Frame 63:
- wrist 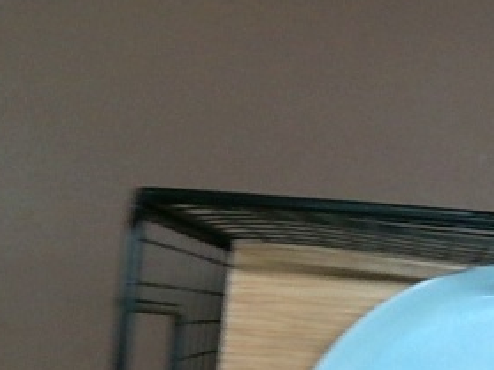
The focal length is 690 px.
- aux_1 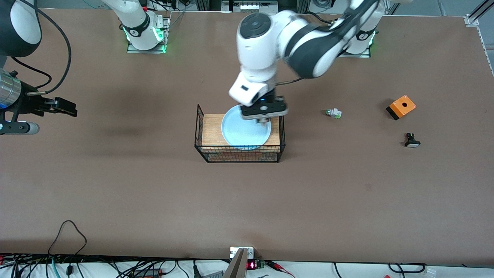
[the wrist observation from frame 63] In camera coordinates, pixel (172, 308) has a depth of 448 millimetres.
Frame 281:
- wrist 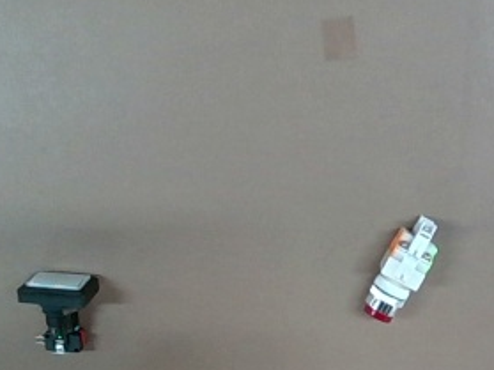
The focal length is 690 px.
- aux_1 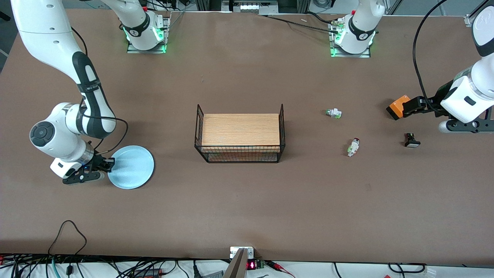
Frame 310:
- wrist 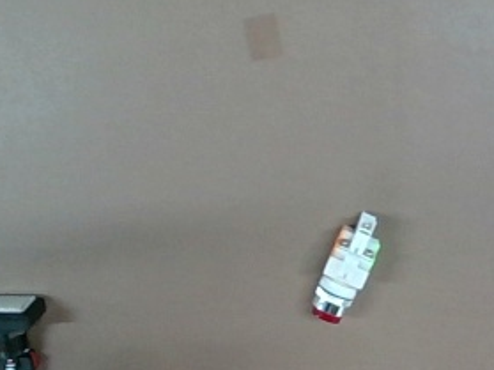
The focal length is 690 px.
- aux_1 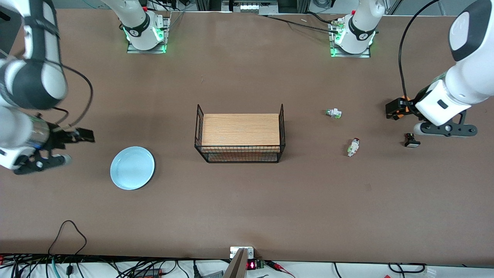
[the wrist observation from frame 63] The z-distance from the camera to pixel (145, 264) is 464 millimetres.
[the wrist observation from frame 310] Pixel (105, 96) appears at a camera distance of 527 millimetres.
